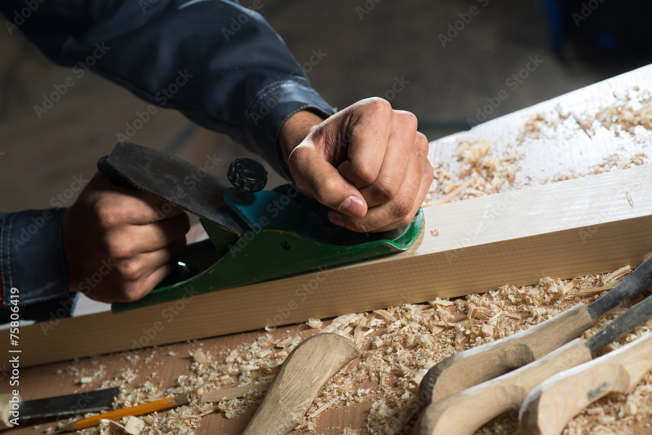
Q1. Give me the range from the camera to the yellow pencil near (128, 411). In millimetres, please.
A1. 475 mm

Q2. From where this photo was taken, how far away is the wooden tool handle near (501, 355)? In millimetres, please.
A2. 386 mm

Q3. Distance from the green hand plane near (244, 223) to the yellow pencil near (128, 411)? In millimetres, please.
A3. 154 mm

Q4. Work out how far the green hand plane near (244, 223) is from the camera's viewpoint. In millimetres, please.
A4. 482 mm

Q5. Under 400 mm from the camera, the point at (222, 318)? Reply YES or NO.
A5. NO

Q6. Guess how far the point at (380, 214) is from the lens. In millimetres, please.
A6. 455 mm

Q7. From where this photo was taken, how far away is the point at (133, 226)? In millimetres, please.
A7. 507 mm

